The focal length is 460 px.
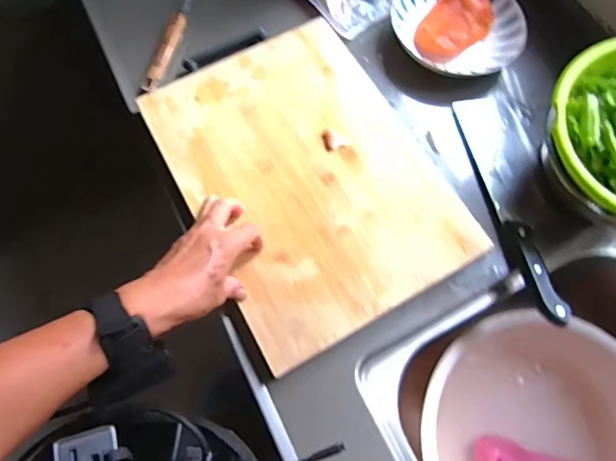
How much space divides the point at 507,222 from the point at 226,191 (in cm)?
33.0

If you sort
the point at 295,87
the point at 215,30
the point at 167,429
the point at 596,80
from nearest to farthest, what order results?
the point at 167,429 < the point at 596,80 < the point at 295,87 < the point at 215,30

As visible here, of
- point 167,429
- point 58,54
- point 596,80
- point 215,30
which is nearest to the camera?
point 167,429

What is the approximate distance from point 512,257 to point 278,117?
1.058ft

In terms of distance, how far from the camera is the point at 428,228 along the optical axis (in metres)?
0.53

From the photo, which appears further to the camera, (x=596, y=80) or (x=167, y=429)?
(x=596, y=80)

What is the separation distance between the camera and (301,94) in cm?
58.1

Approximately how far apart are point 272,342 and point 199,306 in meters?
0.11

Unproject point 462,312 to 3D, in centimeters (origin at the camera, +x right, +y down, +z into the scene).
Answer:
(18.2, 9.5, 55.9)

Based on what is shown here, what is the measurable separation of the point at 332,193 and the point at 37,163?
3.621 feet

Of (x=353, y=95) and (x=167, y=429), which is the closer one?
(x=167, y=429)

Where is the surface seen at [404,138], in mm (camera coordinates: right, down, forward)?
(120, -116, 569)

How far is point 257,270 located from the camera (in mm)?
511

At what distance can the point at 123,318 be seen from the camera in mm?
365

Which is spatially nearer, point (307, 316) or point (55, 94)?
point (307, 316)

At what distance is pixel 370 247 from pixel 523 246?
176 millimetres

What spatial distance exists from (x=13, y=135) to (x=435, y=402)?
1.19m

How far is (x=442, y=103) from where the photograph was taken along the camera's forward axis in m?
0.61

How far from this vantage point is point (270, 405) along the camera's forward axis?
0.49m

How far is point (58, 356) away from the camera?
1.113ft

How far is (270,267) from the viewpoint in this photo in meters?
0.51

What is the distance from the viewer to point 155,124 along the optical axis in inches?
22.22

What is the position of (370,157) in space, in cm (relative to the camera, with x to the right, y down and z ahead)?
(7.6, -9.0, 55.5)
